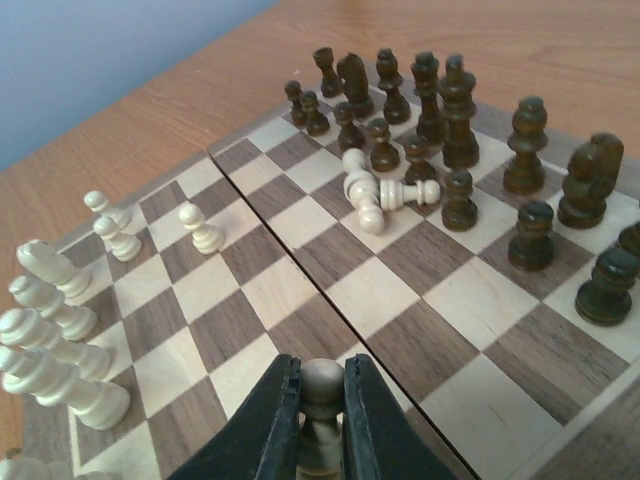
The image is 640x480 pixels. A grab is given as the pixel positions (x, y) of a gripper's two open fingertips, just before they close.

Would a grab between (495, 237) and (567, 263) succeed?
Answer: Yes

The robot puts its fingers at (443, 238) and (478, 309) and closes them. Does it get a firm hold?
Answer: No

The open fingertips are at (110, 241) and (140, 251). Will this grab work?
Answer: Yes

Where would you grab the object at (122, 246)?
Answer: [[101, 270], [149, 222]]

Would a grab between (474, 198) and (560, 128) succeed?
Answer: Yes

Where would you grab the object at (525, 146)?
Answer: [[494, 200], [552, 133]]

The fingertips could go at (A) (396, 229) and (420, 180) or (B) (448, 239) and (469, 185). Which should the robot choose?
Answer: B

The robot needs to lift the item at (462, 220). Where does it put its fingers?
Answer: [[423, 205], [498, 218]]

